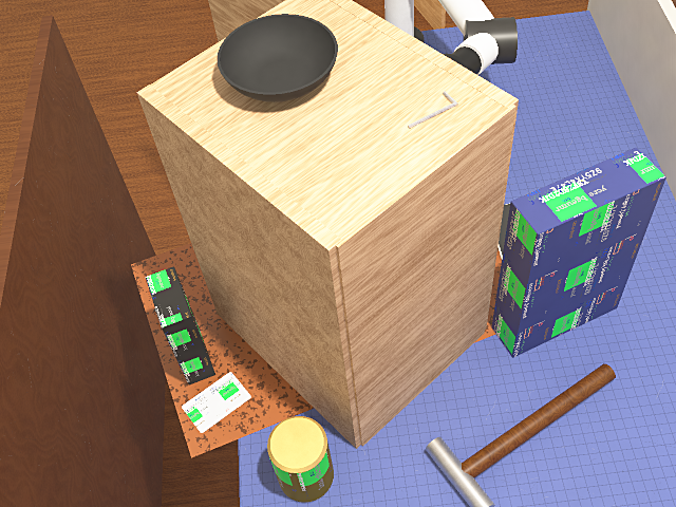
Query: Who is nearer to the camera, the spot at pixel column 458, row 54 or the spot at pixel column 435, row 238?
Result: The spot at pixel column 458, row 54 and the spot at pixel column 435, row 238 differ in depth, and the closer of them is the spot at pixel column 435, row 238.
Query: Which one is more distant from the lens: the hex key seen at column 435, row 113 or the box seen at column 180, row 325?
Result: Of the hex key seen at column 435, row 113 and the box seen at column 180, row 325, the one farther from the camera is the box.
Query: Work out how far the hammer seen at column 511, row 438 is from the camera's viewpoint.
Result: From where the picture was taken, the hammer seen at column 511, row 438 is about 1.064 m away.
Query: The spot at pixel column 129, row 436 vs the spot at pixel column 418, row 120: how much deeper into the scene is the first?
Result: Depth-wise, the spot at pixel column 129, row 436 exceeds the spot at pixel column 418, row 120 by 0.848 m.
